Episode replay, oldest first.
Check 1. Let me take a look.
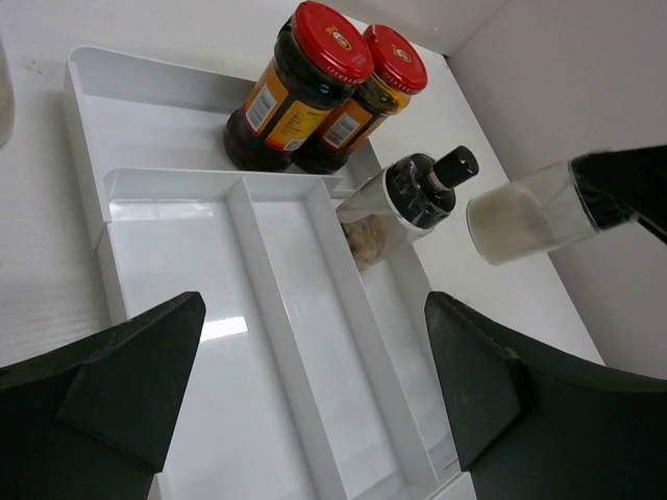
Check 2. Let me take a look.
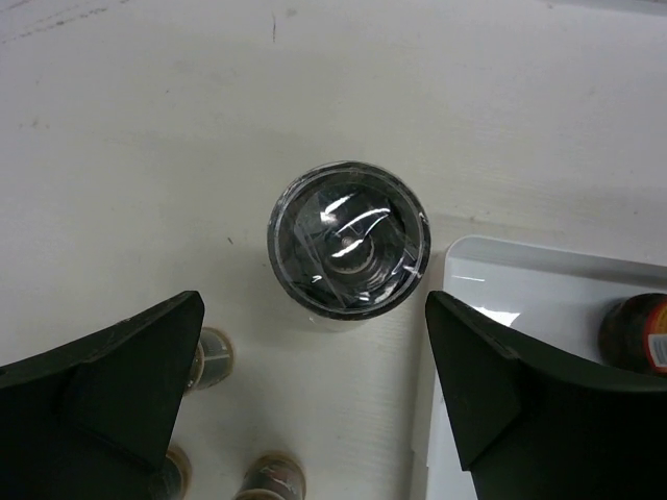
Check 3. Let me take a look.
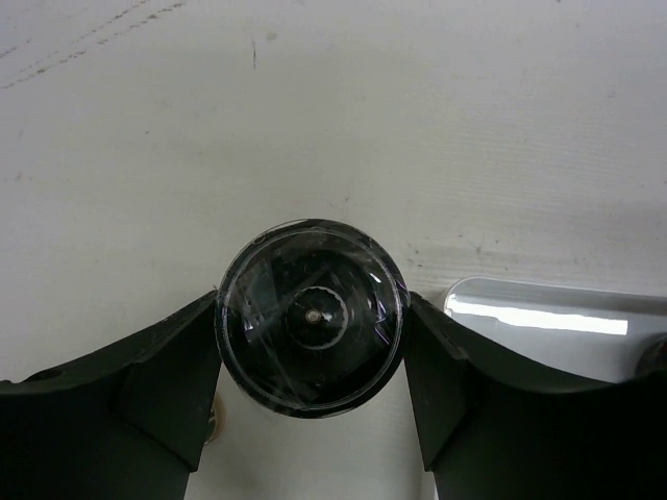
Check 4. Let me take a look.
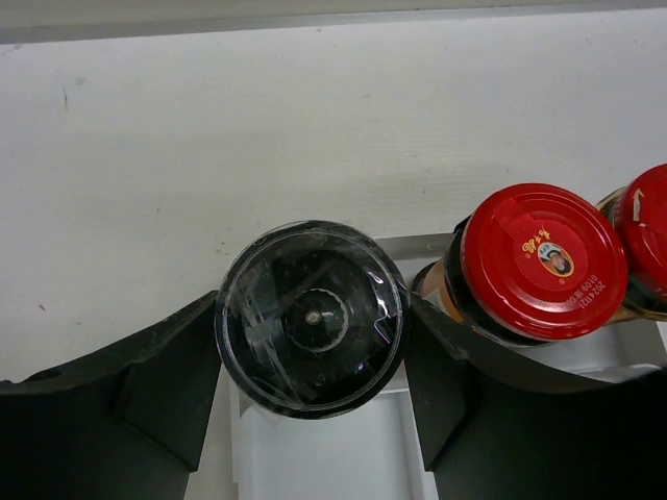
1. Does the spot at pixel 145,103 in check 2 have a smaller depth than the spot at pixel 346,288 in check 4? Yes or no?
No.
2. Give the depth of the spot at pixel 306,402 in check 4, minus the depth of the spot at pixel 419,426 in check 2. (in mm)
-125mm.
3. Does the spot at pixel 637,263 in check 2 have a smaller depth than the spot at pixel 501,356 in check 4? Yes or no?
No.
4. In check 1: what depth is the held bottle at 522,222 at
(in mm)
321mm.
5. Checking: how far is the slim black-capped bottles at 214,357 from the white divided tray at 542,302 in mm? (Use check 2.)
219mm.
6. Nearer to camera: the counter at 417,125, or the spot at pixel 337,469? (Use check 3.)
The spot at pixel 337,469.
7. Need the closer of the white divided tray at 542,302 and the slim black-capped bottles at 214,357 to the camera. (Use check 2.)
The slim black-capped bottles.
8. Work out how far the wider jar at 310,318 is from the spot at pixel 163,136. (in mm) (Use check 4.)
267mm.
